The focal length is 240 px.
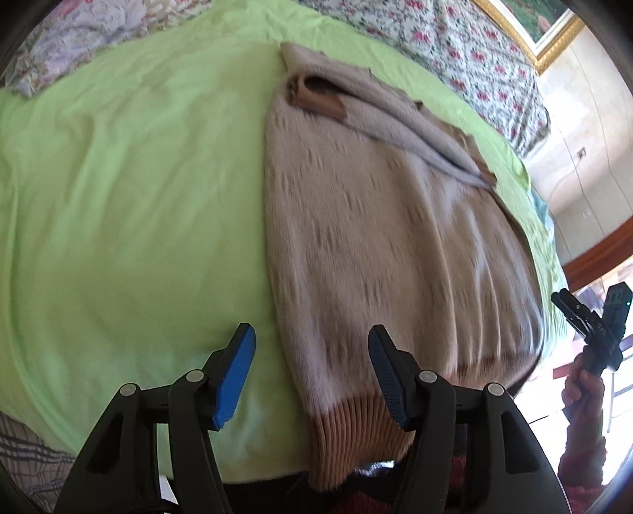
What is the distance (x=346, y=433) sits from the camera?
0.387 ft

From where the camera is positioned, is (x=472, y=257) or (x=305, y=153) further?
(x=472, y=257)

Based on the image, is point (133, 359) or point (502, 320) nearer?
point (133, 359)

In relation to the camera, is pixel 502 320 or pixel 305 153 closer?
pixel 305 153

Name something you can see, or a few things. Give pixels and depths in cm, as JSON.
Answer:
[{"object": "green bed sheet", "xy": [130, 206], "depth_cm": 12.6}, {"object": "ribbed brown hem", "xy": [351, 430], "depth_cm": 12.0}]

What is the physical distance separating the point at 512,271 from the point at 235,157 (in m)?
0.41

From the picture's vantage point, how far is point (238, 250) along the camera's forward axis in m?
0.15

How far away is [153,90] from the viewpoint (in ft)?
0.55

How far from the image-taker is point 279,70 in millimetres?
268

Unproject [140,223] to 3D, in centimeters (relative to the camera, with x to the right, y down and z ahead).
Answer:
(-11.0, -2.7, 12.7)

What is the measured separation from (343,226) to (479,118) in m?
0.78

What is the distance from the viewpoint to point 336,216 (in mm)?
184

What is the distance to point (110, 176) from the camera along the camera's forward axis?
0.405ft

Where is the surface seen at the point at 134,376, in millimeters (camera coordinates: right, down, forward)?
(-90, 56, 91)

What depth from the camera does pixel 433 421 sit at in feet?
0.17

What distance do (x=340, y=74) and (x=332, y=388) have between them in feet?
1.04

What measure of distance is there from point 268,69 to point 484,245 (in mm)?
404

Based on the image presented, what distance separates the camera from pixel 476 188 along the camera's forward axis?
0.37 m
